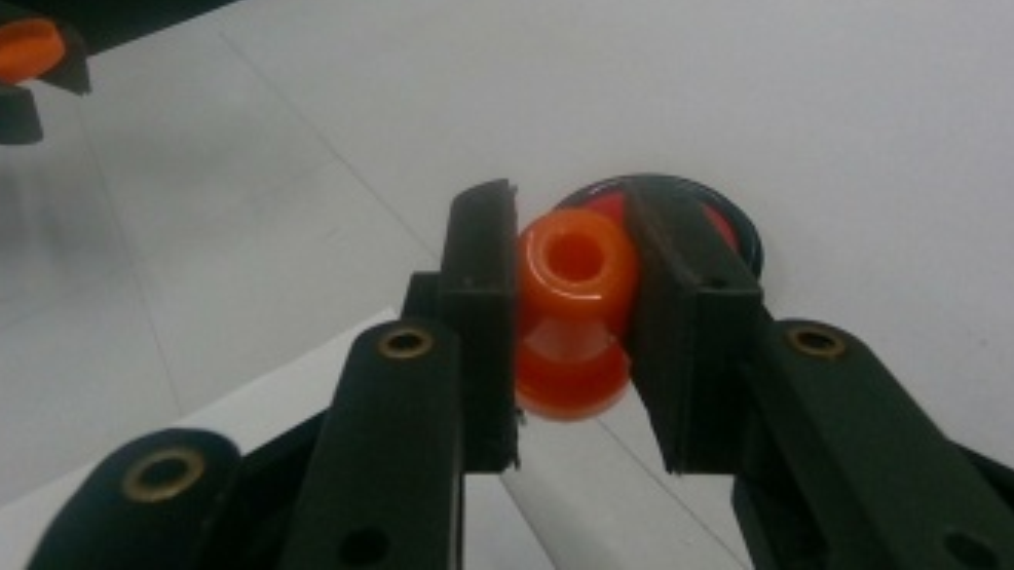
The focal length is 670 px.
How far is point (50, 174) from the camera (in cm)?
32.4
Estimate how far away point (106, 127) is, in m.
0.351
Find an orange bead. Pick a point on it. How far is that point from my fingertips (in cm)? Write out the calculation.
Where the fingertips would meet: at (563, 251), depth ≈ 11.2 cm
Orange bead: at (577, 254), depth ≈ 9.6 cm
Ahead = object depth - fingertip depth = 9.6 - 11.2 = -1.6 cm
Right of the fingertips ≈ 0.1 cm
Down from the fingertips ≈ -0.1 cm
Straight-line distance = √(ahead² + right² + down²) = √((-1.6)² + 0.1² + (-0.1)²) = 1.6 cm
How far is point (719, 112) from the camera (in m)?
0.265
